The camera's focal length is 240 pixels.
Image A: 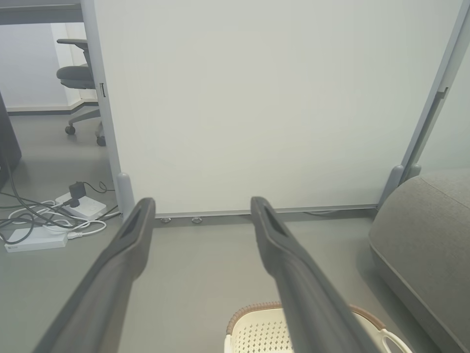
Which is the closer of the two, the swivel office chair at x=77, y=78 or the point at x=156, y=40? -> The point at x=156, y=40
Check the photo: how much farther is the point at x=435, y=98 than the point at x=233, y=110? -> 4.4 inches
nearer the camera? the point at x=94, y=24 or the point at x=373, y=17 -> The point at x=94, y=24
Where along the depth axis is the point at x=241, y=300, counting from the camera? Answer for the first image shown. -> 25.2 inches
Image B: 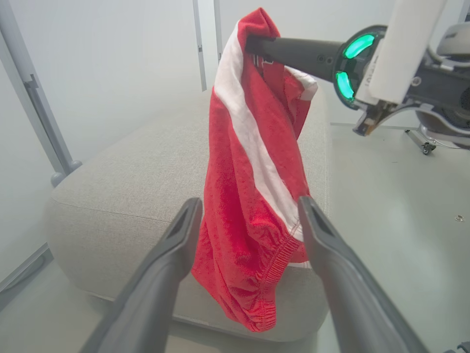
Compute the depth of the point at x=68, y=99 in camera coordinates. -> 30.0 inches
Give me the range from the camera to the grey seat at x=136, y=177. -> 17.8 inches
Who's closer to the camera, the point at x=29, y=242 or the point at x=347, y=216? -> The point at x=29, y=242
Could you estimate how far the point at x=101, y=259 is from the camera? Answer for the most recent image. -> 17.1 inches
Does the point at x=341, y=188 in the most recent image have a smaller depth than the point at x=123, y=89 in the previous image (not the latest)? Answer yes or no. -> No
